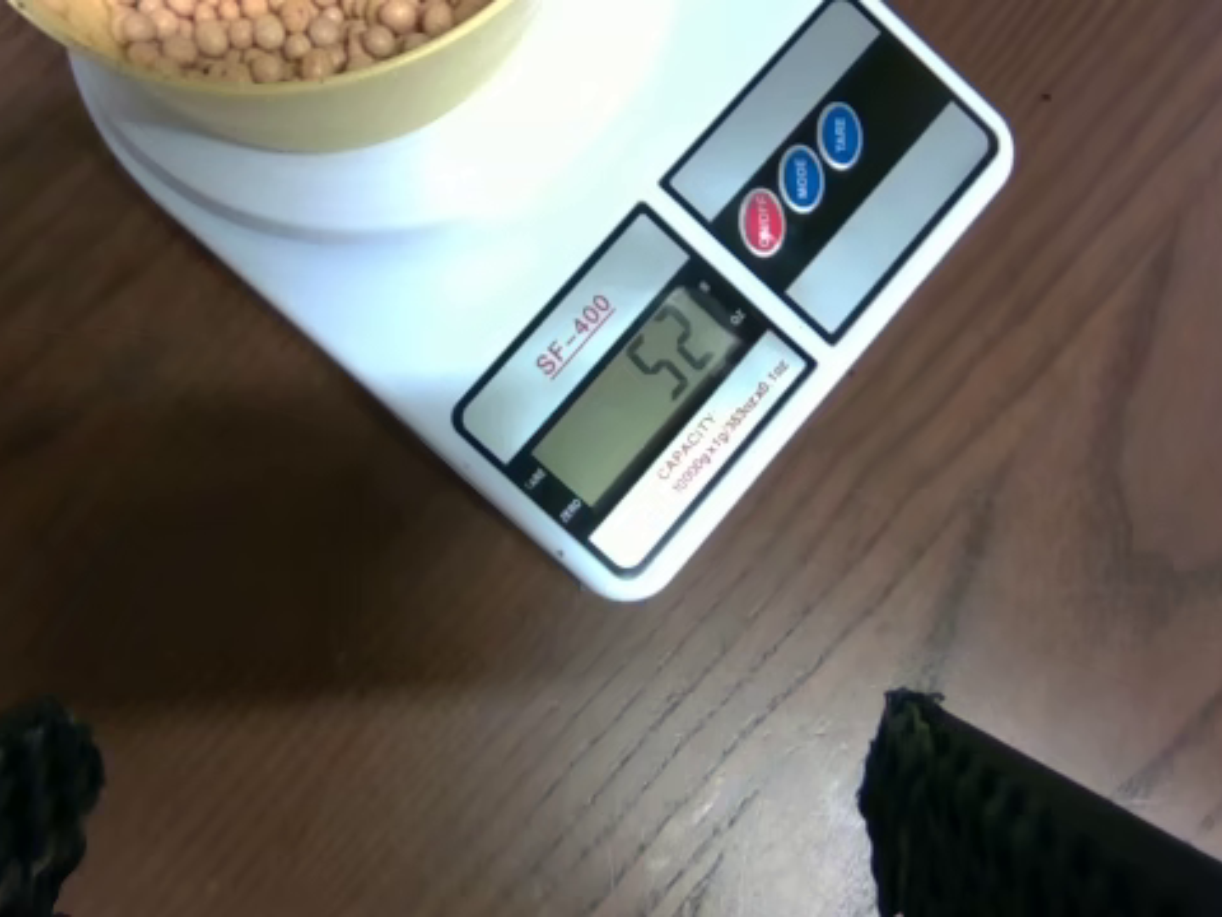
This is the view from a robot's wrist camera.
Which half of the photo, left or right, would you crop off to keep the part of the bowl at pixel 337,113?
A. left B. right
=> B. right
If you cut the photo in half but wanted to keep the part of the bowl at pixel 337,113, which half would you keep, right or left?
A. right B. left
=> B. left
